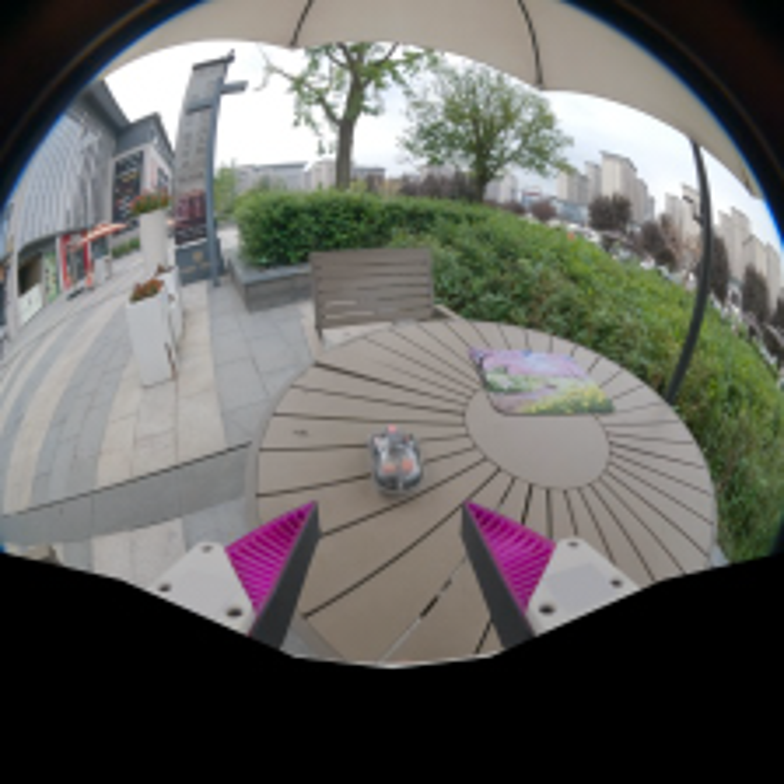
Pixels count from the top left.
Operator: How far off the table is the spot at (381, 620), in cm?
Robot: 0.0
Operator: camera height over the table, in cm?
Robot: 28.1
